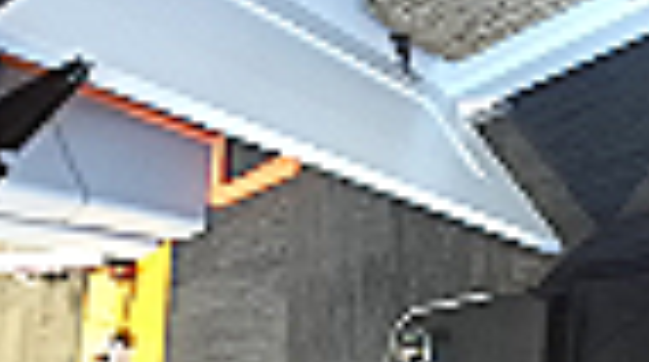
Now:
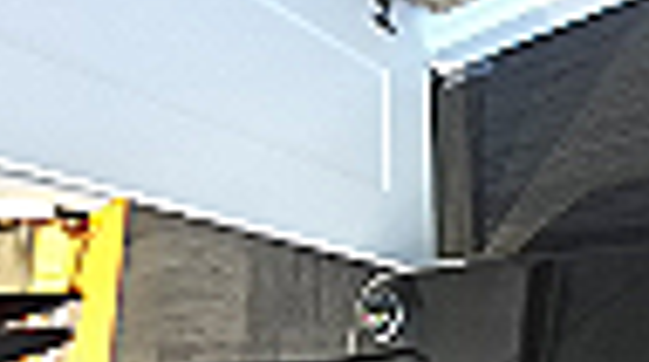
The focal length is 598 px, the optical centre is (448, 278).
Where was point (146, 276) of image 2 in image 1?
[194, 317]
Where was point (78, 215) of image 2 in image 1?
[125, 262]
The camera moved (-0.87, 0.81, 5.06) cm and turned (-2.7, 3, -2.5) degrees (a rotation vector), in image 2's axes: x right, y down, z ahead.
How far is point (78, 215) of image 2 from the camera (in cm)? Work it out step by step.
Same point in image 1: (125, 262)
Lens distortion: small
Without the rotation = (125, 262) rotated by (2.7, -3, 2.5) degrees = (84, 218)
Disparity in x = 84 - 78 = 6 px, too small to triangulate
Depth ≈ 178.3 cm
